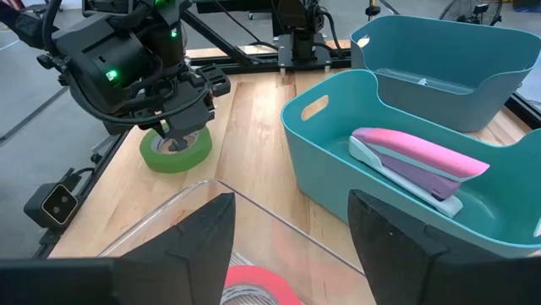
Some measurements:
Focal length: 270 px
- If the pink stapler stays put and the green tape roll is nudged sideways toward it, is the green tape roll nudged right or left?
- right
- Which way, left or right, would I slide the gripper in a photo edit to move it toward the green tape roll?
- left
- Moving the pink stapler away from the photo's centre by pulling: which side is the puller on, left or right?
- right
